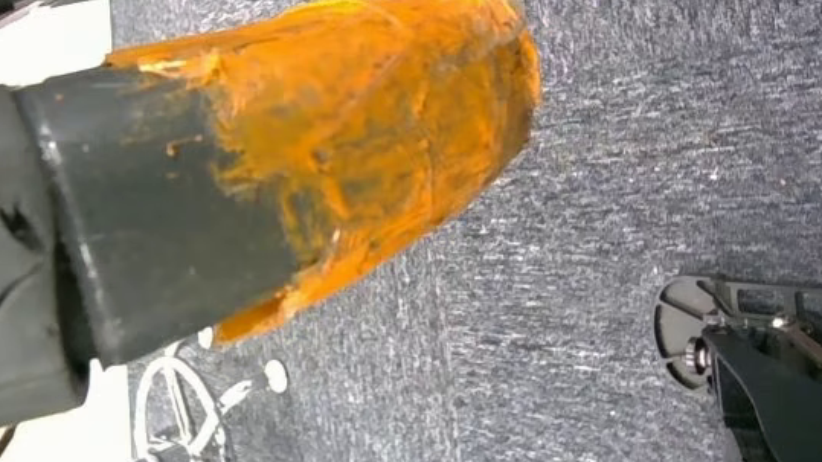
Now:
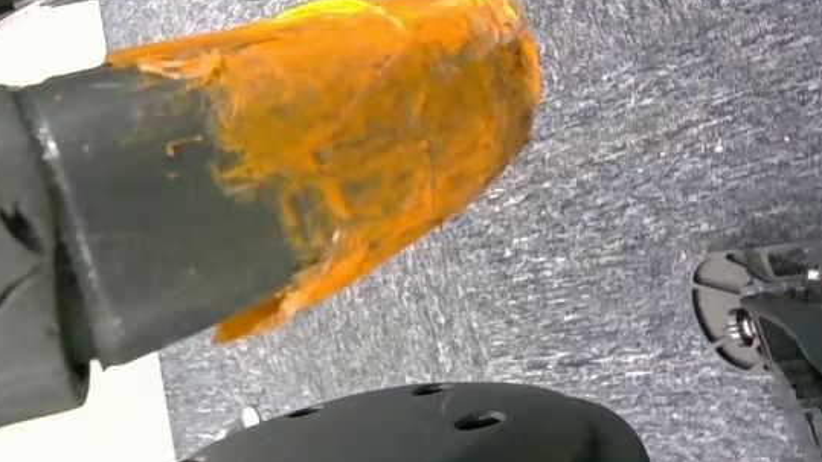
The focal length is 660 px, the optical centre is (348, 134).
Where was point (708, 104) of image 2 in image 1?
[713, 130]
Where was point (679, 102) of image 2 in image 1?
[684, 122]
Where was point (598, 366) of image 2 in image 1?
[549, 354]
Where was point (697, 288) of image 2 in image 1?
[661, 305]
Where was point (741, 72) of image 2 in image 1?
[755, 106]
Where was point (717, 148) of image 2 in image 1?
[712, 176]
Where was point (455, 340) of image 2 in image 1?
[415, 301]
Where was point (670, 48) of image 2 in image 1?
[688, 65]
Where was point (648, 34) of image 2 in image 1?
[670, 47]
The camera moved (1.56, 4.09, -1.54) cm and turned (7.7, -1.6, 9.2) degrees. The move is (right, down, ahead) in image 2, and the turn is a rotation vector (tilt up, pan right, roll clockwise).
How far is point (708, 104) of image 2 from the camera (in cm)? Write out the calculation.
Same point in image 1: (713, 130)
Lens distortion: small
Without the rotation = (713, 130) rotated by (-7.7, 1.6, -9.2) degrees = (740, 158)
Disparity in y = 158 - 104 = 54 px
Pixels from centre = 158 - 134 = 24 px
Depth = (focal length * move down - pixels from centre * move ahead) / disparity = (660 * 4.09 - 24 * (-1.54)) / 54 = (2699.4 - (-36.96)) / 54 = 2736.36 / 54 = 50.7 cm
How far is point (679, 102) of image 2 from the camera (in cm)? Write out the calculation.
Same point in image 1: (684, 122)
Lens distortion: small
Without the rotation = (684, 122) rotated by (-7.7, 1.6, -9.2) degrees = (709, 155)
Disparity in y = 155 - 102 = 53 px
Pixels from centre = 155 - 134 = 21 px
Depth = (focal length * move down - pixels from centre * move ahead) / disparity = (660 * 4.09 - 21 * (-1.54)) / 53 = (2699.4 - (-32.34)) / 53 = 2731.74 / 53 = 51.5 cm
